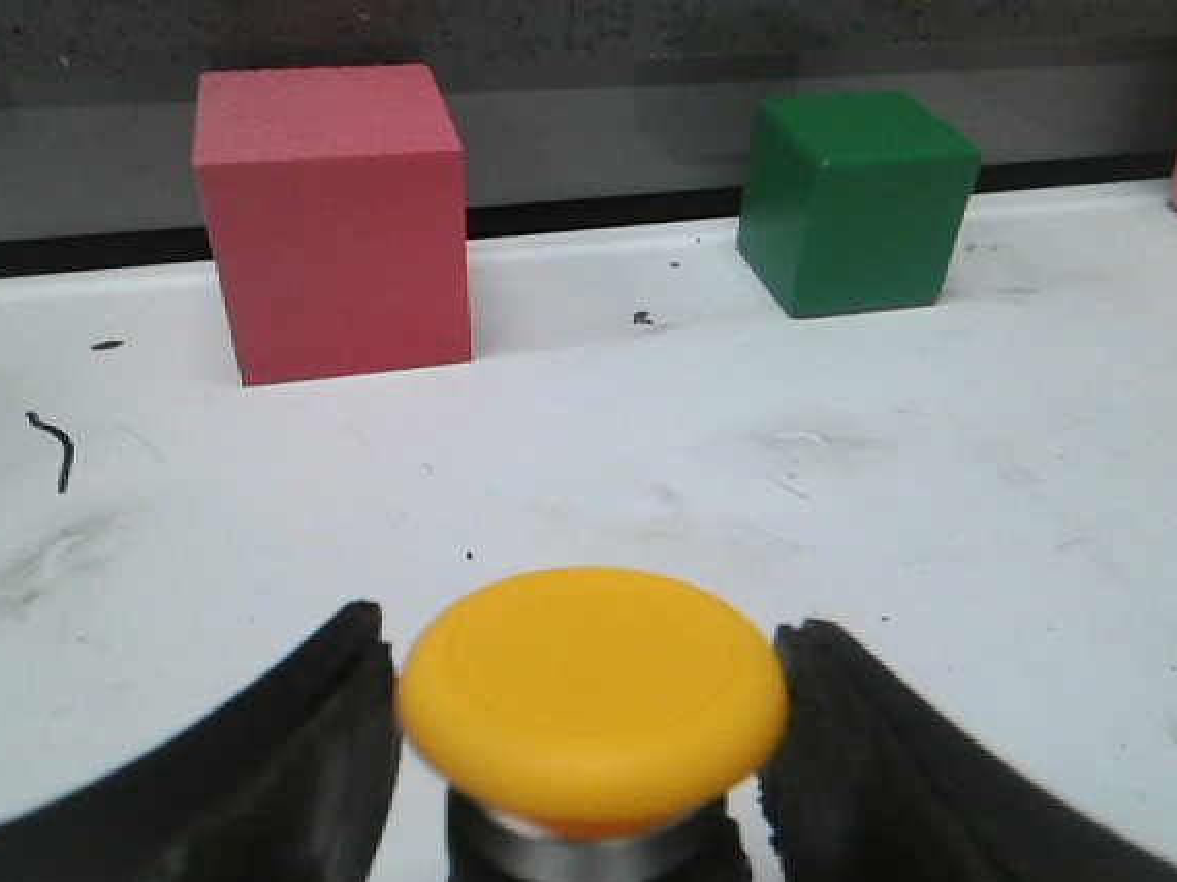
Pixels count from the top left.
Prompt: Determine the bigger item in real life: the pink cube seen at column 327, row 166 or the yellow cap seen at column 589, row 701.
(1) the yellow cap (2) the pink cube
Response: 2

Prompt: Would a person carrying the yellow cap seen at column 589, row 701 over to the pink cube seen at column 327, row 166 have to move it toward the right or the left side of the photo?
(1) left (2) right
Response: 1

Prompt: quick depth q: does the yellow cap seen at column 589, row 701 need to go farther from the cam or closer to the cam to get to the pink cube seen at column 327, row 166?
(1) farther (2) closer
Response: 1

